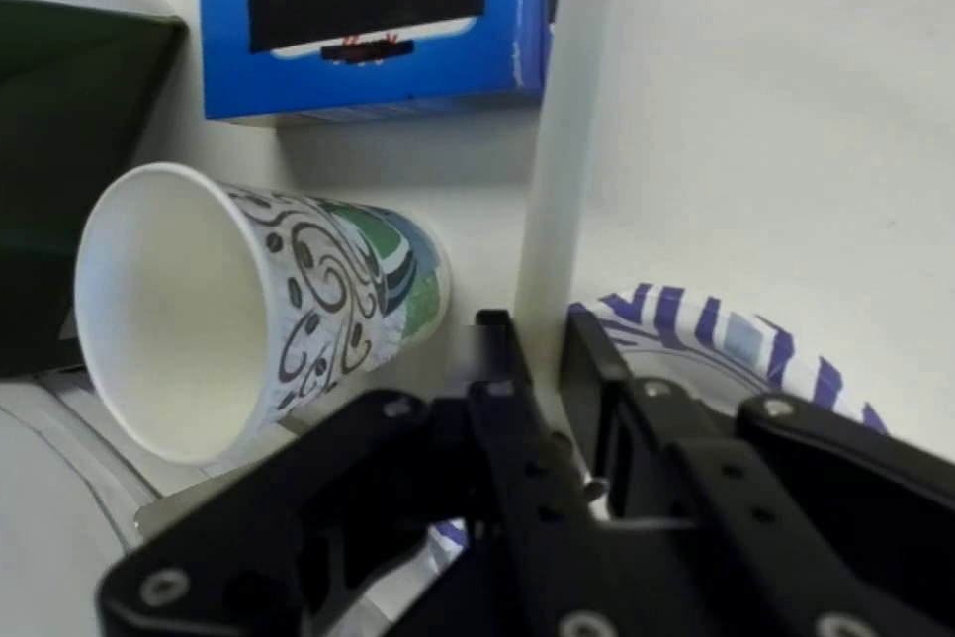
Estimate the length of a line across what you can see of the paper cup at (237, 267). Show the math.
Actual span ≈ 7.7 cm
Edge pixels: (177, 164), (314, 397)
Span in the image = √((314 − 177)² + (397 − 164)²) = 270 px
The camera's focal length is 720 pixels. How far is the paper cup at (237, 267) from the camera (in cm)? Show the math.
Distance from the camera = focal length × actual span ÷ span in the image = 720 × 7.7 ÷ 270 = 20.5 cm
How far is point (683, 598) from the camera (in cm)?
8.3
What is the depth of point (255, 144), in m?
0.336
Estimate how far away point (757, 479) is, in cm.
9.6
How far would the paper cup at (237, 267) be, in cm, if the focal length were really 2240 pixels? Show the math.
Distance from the camera = focal length × actual span ÷ span in the image = 2240 × 7.7 ÷ 270 = 63.9 cm
